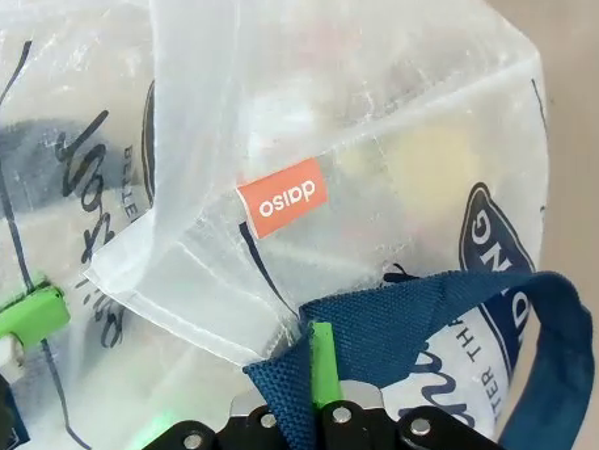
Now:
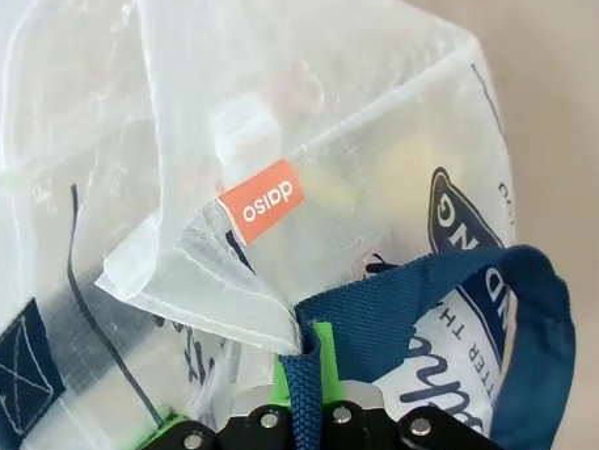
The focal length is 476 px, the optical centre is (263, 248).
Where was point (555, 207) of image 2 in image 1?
[576, 259]
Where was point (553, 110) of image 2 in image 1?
out of view
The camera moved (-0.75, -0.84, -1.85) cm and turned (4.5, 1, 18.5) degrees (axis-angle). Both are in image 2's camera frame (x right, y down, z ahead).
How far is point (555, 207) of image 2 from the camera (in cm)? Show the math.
In image 1: (576, 259)
Lens distortion: too large to triangulate
Depth by eye ≈ 30.3 cm
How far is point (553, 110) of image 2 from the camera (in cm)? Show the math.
In image 1: out of view, so can't triangulate
Depth by eye ≈ 28.2 cm
